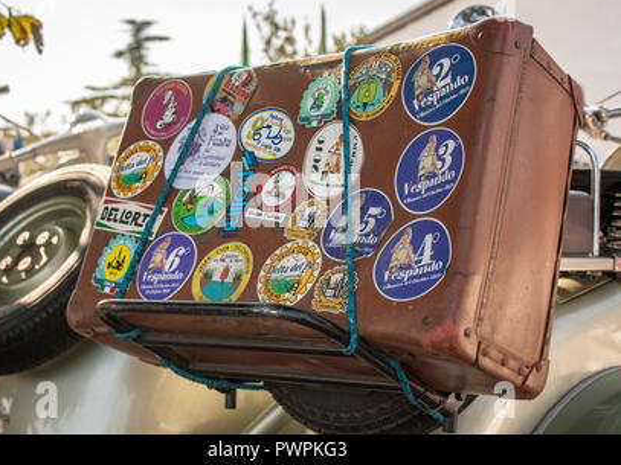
**Tell me the actual length of the vintage suitcase located at <287, 220>. Measure in meters. A rough figure will do. Just the number.**
0.6

**What's the distance from my viewpoint to the circular travel sticker located at <429, 169>? Measure in meters. A rough figure will do. Just the number.**
1.2

**The circular travel sticker located at <429, 169> — how long is it? Measure in meters. A rough figure will do. Just the number.**
0.1

